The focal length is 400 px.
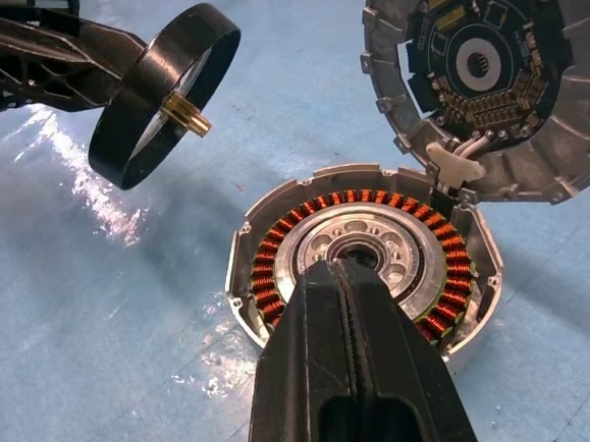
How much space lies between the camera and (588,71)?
0.097m

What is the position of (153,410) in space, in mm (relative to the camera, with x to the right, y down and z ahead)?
(-54, 73, 150)

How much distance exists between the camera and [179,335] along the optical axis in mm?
168

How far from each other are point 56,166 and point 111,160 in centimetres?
18.0

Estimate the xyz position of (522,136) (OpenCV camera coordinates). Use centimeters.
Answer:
(6.8, -2.5, 12.1)

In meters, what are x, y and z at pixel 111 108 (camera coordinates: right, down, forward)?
(-0.056, -0.034, 0.121)

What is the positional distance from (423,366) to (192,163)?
0.723 feet

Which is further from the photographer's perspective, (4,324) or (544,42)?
(4,324)

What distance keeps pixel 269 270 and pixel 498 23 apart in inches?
4.16

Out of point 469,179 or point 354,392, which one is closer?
point 354,392

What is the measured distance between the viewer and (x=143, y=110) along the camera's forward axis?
0.122 meters

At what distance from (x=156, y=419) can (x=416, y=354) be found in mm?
122

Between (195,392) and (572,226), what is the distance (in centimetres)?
17.1

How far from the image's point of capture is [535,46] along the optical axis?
0.106 m

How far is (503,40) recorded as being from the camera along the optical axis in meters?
0.113

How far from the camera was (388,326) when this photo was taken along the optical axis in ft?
0.230

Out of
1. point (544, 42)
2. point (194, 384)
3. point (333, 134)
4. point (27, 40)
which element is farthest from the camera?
point (333, 134)

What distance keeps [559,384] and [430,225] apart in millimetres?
67

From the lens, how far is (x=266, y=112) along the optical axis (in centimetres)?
28.0

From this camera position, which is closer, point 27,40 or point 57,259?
point 27,40

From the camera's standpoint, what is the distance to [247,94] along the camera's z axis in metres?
0.303

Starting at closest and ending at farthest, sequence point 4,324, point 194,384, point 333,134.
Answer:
point 194,384 → point 4,324 → point 333,134

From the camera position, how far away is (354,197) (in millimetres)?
169
